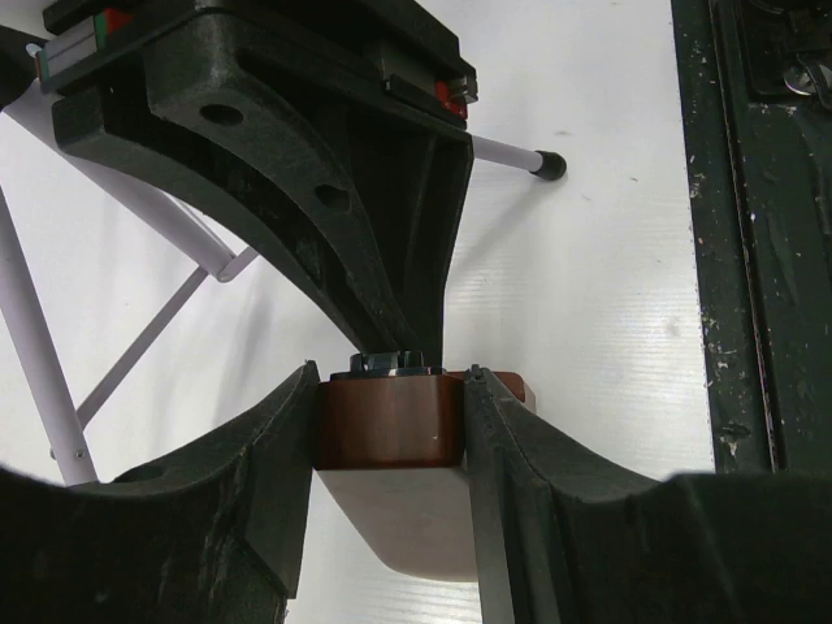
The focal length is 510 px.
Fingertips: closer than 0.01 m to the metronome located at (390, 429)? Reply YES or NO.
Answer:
NO
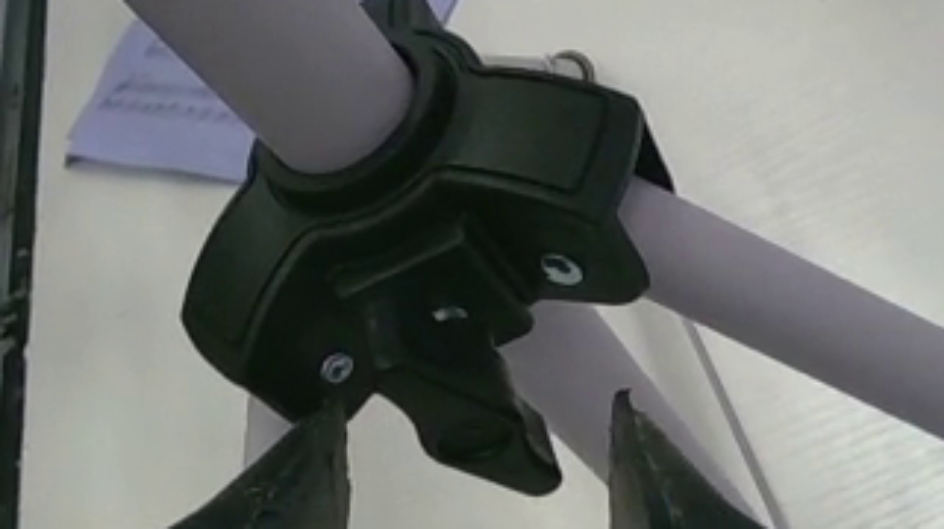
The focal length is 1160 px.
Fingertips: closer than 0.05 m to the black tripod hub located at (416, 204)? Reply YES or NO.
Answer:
YES
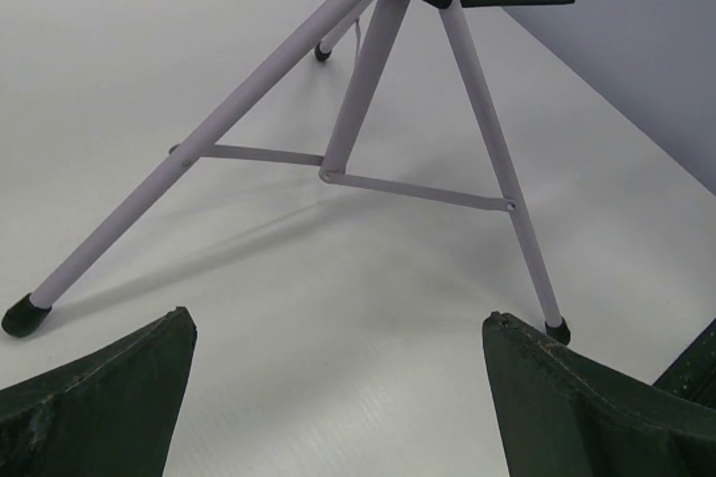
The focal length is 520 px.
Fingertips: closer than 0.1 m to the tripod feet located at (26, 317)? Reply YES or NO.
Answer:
NO
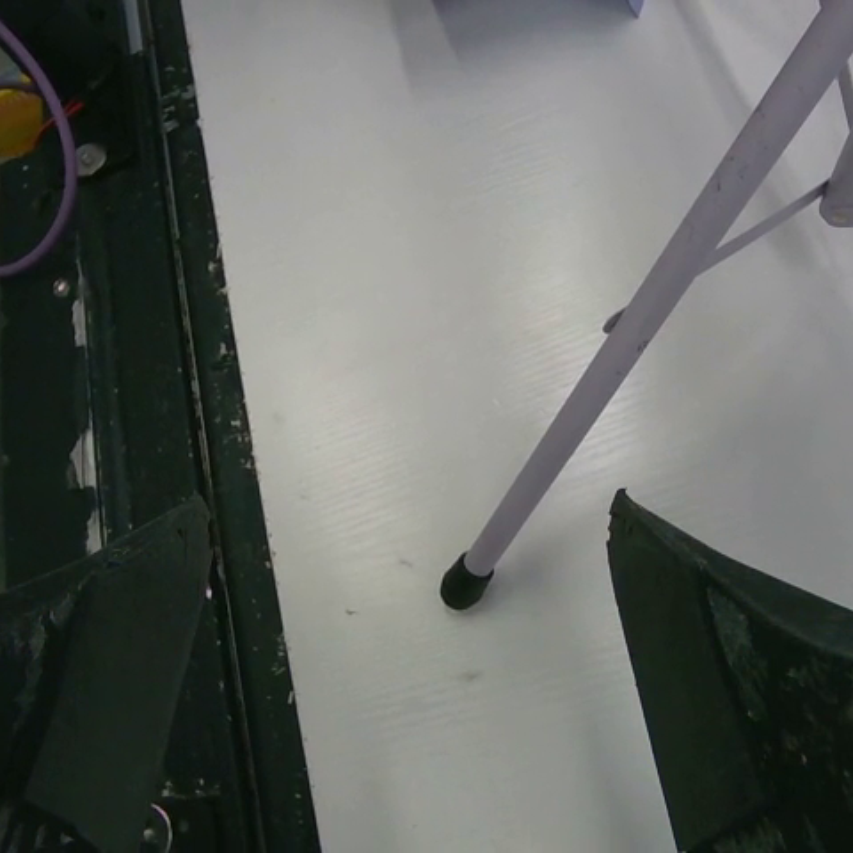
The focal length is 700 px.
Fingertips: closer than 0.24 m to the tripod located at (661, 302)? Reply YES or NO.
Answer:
YES
